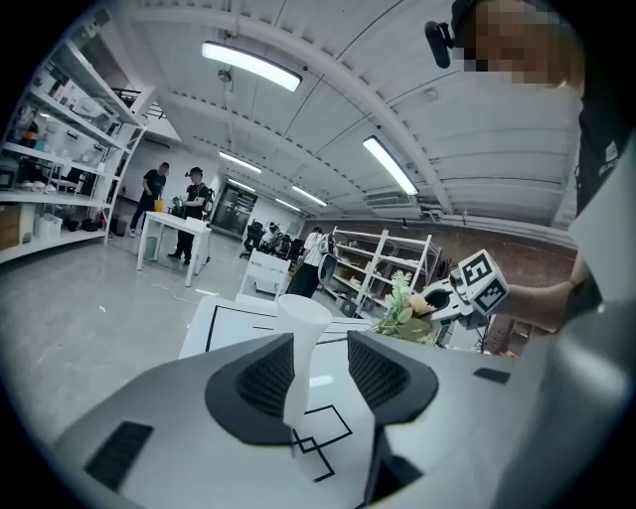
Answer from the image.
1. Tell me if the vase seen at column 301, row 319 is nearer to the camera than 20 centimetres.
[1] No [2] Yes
2
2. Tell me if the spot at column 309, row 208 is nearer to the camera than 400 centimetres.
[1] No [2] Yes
1
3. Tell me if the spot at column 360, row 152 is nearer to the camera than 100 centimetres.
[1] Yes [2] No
2
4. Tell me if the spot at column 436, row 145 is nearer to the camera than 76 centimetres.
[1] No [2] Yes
1
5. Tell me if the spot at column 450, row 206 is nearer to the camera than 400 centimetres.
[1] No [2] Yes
2
